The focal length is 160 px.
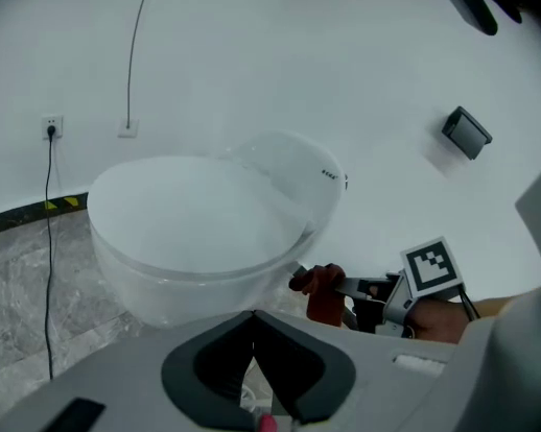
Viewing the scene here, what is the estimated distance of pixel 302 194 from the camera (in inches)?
18.22

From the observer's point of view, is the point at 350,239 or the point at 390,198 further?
the point at 350,239

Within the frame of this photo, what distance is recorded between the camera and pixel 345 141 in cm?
67.5

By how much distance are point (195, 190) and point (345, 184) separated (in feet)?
1.281

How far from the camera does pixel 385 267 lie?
663 millimetres

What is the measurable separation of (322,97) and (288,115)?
0.626ft

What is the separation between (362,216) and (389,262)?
0.263 metres

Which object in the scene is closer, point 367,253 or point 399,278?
point 399,278

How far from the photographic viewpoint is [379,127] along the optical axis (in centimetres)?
59.6

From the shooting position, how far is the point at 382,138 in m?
0.600

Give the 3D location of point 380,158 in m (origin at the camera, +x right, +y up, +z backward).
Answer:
(0.491, 0.263, -0.620)

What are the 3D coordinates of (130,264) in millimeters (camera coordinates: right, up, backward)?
(-159, -53, -134)

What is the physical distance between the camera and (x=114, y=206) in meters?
0.157

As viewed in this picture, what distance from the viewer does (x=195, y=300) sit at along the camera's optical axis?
189 mm

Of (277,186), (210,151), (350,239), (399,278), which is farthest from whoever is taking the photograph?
(210,151)

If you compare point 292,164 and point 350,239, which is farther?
point 350,239

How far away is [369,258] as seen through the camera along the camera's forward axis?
69.8 cm

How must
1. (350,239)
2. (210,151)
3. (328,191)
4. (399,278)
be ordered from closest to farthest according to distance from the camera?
(399,278) < (328,191) < (350,239) < (210,151)

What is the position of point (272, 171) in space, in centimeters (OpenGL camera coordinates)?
(0.6, 14.5, -50.9)

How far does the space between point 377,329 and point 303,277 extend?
0.543 feet

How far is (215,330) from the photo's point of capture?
0.067m

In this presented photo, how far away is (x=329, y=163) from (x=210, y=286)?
43.5cm

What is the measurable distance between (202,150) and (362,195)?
936 millimetres
